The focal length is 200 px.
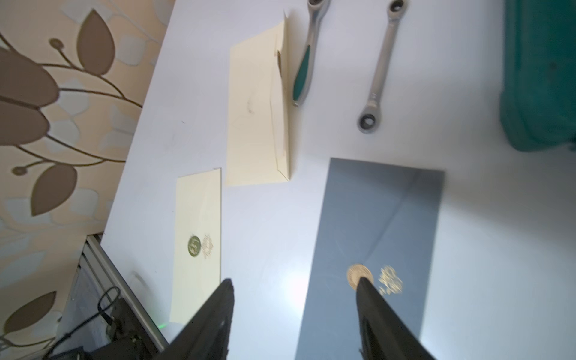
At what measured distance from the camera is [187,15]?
43.2 cm

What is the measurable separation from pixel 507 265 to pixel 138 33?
0.712 meters

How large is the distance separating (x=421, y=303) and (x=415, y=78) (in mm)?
201

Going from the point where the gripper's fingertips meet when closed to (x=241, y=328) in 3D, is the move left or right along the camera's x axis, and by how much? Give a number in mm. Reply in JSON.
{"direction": "left", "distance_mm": 69}

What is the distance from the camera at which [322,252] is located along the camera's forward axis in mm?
228

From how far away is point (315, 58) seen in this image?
0.871 ft

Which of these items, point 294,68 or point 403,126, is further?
point 294,68

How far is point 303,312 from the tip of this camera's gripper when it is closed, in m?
0.165

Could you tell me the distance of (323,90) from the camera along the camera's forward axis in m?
0.253

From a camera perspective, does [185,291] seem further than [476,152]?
Yes

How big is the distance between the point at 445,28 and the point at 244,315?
381 millimetres

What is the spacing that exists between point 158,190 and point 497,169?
494 mm

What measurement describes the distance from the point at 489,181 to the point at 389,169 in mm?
77

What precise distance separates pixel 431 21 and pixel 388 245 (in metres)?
0.216

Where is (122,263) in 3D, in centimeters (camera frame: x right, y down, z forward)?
(-36.0, 17.2, 42.6)

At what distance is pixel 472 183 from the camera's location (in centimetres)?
17.5

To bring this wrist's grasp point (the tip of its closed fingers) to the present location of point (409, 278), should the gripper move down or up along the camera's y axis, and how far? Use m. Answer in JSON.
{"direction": "down", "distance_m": 0.038}

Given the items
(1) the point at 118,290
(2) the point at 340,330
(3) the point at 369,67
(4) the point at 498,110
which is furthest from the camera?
(1) the point at 118,290

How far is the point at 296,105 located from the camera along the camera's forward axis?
26.4cm

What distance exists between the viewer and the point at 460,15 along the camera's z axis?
0.193 m

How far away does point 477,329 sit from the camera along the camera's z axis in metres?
0.162

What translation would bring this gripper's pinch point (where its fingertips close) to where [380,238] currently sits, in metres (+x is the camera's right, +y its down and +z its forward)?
(0.087, 0.007, 0.107)

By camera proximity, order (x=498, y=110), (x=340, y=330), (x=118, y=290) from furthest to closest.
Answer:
(x=118, y=290) > (x=340, y=330) > (x=498, y=110)

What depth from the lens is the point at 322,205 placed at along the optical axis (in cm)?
23.5

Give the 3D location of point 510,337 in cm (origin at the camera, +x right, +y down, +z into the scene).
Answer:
(16.5, 11.5, 15.3)

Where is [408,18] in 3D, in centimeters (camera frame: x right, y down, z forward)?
(12.4, -15.9, 21.7)

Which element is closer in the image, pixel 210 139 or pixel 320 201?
pixel 320 201
